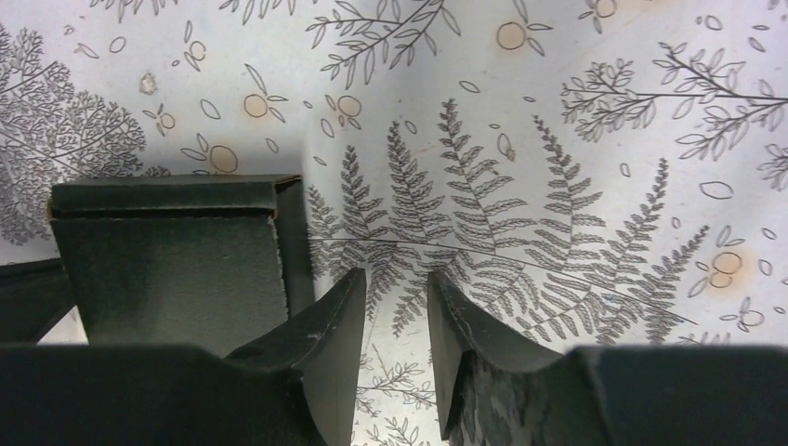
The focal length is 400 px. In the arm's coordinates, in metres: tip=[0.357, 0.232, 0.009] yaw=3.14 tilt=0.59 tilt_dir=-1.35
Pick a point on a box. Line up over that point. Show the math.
Box: at (184, 245)
Going straight down, the gripper lands at: (397, 272)
Offset right in the picture ≈ -0.064 m
Offset up in the picture ≈ 0.020 m
Picture right, in the arm's axes = (cos(yaw), sin(yaw)) = (cos(3.14), sin(3.14)) = (-1.000, 0.002)
Picture up, in the arm's axes = (-sin(yaw), cos(yaw)) = (-0.002, -1.000)
Move = offset right × picture right + offset up × picture up = -0.064 × (-1.000, 0.002) + 0.020 × (-0.002, -1.000) = (0.064, -0.020) m
New position = tip + move = (0.357, 0.232) + (0.064, -0.020) = (0.421, 0.212) m
Distance to move = √(0.064² + (-0.020)²) = 0.067 m
Already lined up (within 0.02 m)? 0.067 ≥ 0.02, so no
